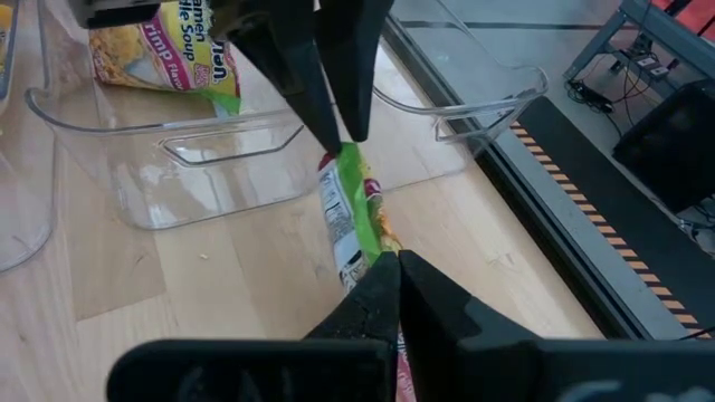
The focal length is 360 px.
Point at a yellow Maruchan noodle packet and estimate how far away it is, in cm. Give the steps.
Position in the image: (160, 54)
Endpoints: (93, 57), (231, 57)
Size in the image = 231 - 93 = 138 px
Real size ≈ 10.5 cm
Distance = focal length · real size / size in the image = 360 · 10.5 / 138 = 27.4 cm
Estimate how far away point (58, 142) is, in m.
0.262
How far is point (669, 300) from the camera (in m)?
1.486
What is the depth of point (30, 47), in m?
0.301
